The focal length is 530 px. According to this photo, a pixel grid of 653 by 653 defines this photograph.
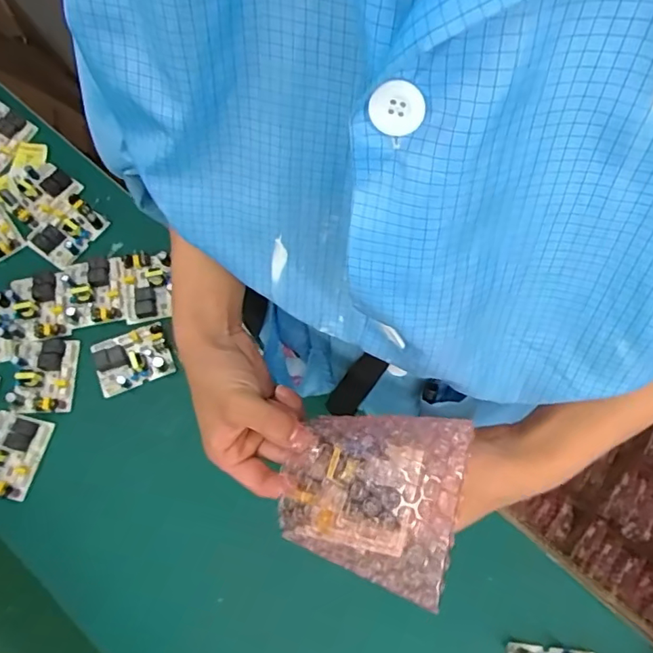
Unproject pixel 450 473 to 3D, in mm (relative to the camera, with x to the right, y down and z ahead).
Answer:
(68, 80, 292)

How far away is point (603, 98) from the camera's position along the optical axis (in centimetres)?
18.5

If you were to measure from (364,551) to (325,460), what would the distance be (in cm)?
5.7

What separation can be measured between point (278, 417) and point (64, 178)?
1.681ft

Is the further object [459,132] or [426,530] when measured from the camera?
[426,530]

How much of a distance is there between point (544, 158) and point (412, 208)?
0.175 ft

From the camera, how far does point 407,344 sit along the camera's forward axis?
0.973ft

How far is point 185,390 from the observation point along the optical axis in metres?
0.605

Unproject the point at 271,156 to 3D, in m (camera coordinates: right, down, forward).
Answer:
(-0.027, -0.084, 0.263)

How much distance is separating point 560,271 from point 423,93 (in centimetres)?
11.5

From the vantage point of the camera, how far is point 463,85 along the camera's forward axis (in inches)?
6.99

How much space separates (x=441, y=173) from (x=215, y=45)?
10.8 centimetres

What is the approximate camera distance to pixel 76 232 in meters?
0.644

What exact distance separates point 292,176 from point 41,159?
0.572 meters

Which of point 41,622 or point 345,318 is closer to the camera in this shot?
point 345,318

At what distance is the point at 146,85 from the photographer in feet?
0.775

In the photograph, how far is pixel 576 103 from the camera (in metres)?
0.189

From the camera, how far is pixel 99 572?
21.34 inches

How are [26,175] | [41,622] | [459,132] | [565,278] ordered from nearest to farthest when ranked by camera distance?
[459,132], [565,278], [41,622], [26,175]

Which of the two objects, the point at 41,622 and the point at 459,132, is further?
the point at 41,622

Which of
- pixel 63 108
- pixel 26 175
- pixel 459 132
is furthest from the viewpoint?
pixel 63 108

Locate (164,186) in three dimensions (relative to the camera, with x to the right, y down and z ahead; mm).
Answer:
(-85, -74, 282)

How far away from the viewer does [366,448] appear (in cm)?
32.1
